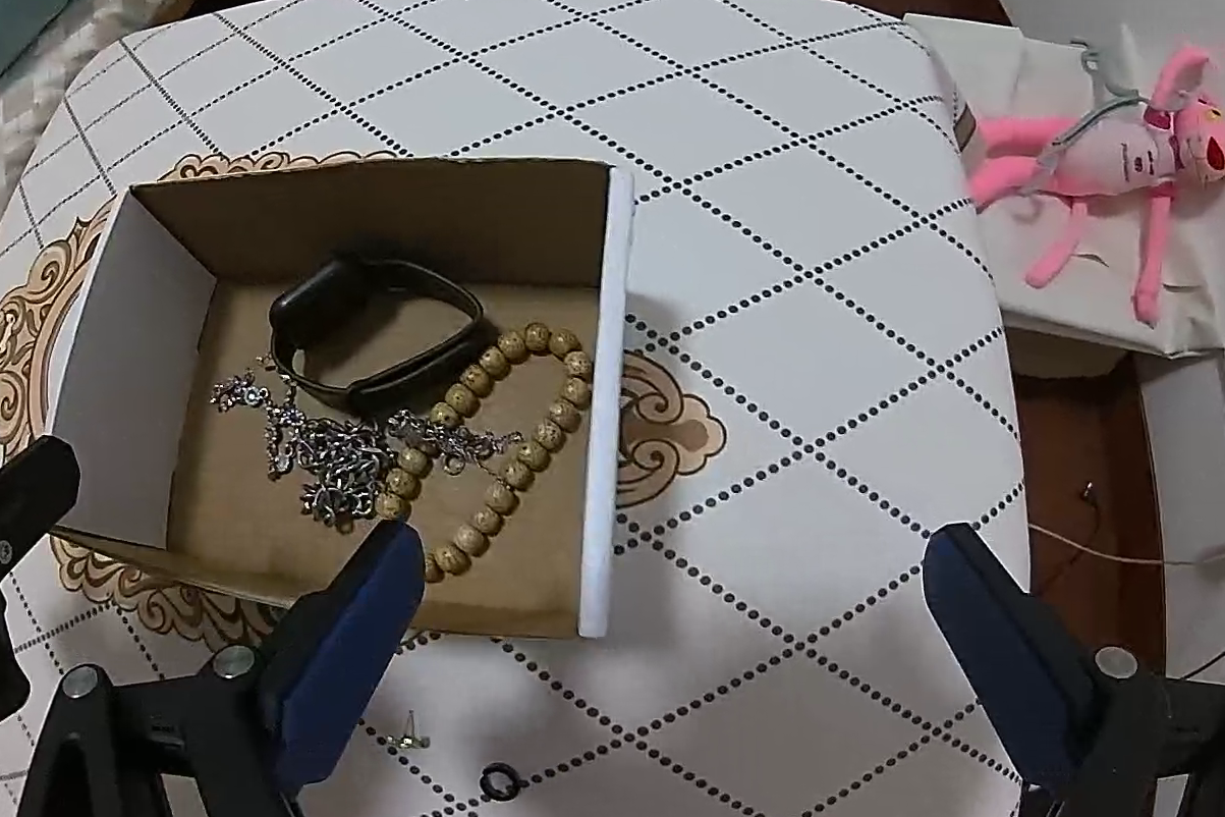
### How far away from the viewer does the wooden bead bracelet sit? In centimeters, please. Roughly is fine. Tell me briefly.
Somewhere near 19 cm.

